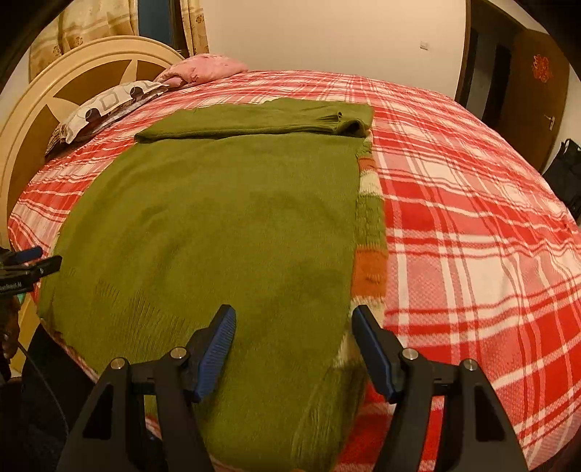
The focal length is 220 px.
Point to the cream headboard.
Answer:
(73, 91)

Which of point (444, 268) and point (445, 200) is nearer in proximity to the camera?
point (444, 268)

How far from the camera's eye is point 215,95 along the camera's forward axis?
519 mm

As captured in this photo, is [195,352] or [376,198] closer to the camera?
[195,352]

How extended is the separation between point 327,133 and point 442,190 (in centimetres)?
16.0

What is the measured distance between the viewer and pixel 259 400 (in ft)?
0.305

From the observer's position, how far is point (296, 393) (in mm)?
96

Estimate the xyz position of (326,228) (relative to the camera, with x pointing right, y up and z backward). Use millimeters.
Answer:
(24, 15, -157)

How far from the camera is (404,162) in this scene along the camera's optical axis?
0.231 m

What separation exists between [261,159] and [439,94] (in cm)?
144.3

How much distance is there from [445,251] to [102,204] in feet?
1.176

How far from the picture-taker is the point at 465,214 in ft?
0.554

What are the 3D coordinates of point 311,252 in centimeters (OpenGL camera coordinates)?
(1.3, -0.2, -14.6)

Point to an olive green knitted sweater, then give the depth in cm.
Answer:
[225,225], 16.4 cm

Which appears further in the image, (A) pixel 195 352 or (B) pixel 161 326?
(B) pixel 161 326

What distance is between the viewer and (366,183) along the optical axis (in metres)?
0.181

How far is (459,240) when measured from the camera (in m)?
0.148

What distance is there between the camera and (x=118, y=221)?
0.581 ft

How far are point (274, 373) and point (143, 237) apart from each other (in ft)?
0.504
